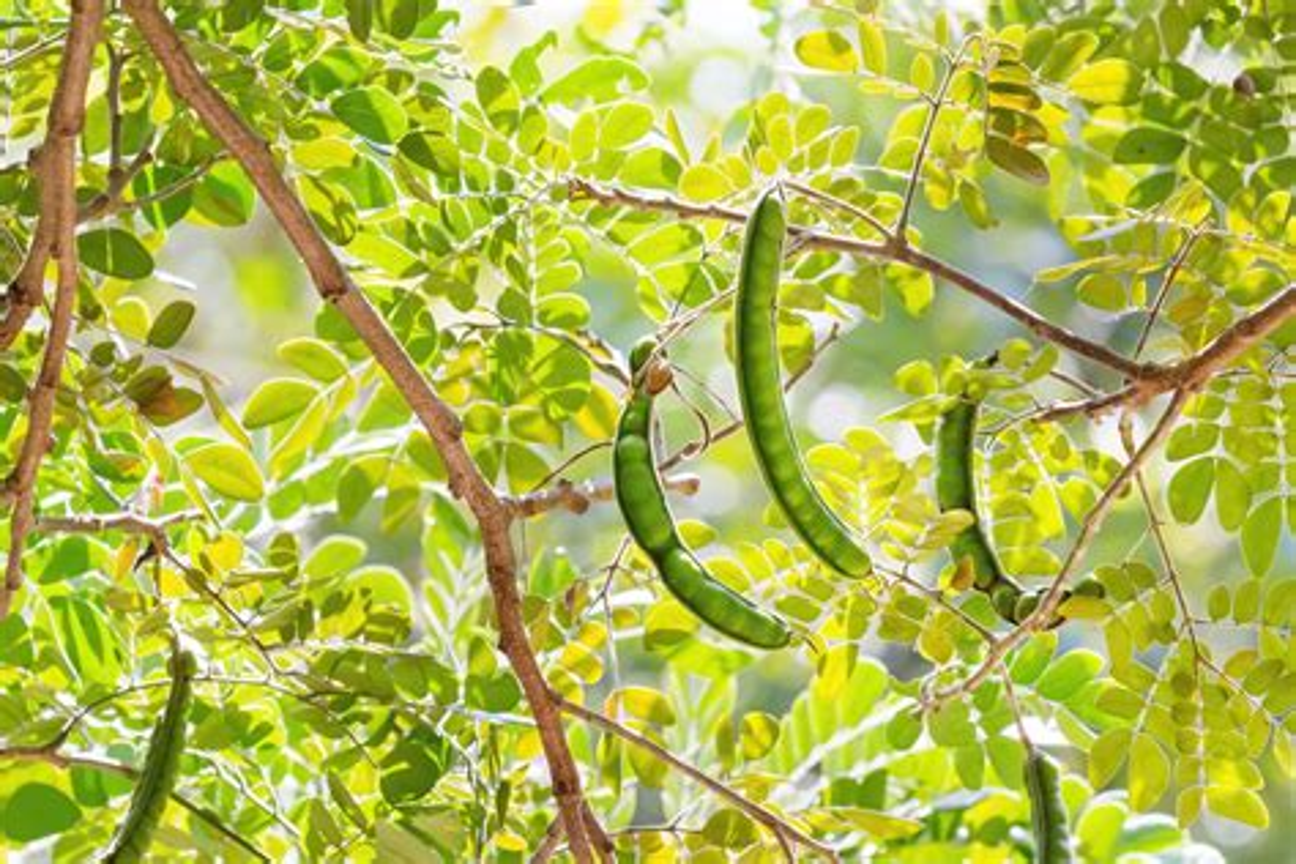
**how far away is the brown branch seen at (884, 255) from the camera in this shot**
104.2 centimetres

**distance camera the spot at pixel (589, 105)**
114.8 centimetres

**Range to the green leaf seen at (597, 80)?**
114.0 centimetres

**Estimate the true distance between the spot at pixel (589, 105) and the curved pod seen at (772, 403).**
22.9 centimetres

